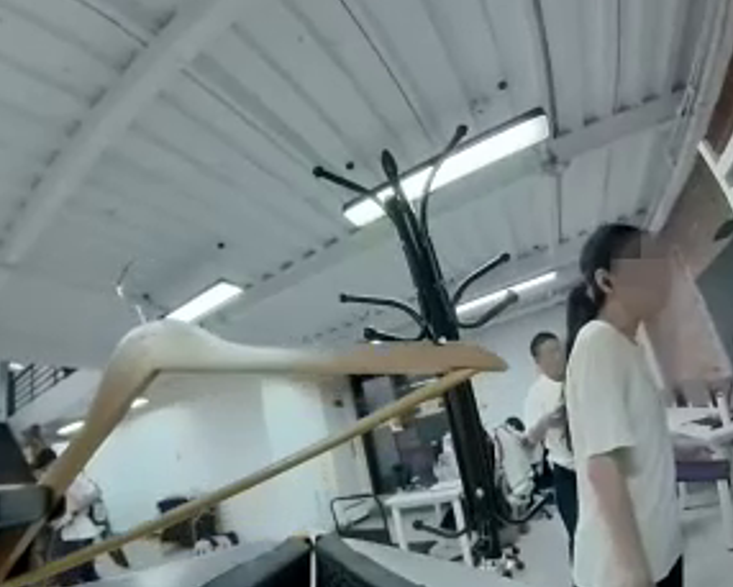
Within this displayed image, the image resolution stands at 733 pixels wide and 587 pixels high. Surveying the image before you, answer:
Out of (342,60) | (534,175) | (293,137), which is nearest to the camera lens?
(342,60)

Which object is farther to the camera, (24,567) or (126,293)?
(126,293)

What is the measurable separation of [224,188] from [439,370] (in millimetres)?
2387

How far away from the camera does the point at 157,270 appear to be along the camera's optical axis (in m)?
2.924

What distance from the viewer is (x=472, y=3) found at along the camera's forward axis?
63.46 inches

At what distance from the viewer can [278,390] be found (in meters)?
4.674

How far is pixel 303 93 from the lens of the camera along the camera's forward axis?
1.890 meters

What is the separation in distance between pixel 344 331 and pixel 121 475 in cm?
366.3

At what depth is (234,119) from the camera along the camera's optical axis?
1.892 m

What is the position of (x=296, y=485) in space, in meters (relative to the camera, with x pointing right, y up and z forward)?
(-0.822, -2.347, 4.308)

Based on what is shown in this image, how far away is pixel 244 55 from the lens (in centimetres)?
159.1

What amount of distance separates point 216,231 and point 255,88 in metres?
1.226

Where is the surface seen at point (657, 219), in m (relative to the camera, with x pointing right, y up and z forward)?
(2.767, 0.766, 3.368)

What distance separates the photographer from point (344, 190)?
2.693 m

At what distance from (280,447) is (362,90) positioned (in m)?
3.880

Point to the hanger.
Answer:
(239, 365)

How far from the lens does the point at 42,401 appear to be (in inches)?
148.05
